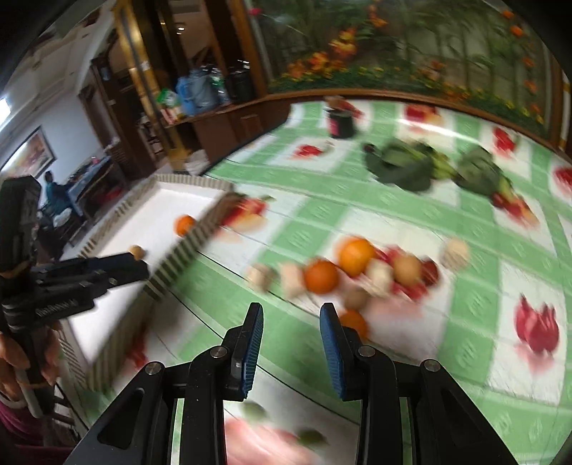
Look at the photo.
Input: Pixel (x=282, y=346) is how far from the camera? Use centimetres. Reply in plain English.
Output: The camera is separated from pixel (x=282, y=346) by 16.5 centimeters.
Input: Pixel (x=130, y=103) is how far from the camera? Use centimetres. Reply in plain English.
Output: The camera is separated from pixel (x=130, y=103) by 243.6 centimeters.
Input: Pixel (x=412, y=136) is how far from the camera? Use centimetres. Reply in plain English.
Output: The camera is separated from pixel (x=412, y=136) by 35.6 centimeters.
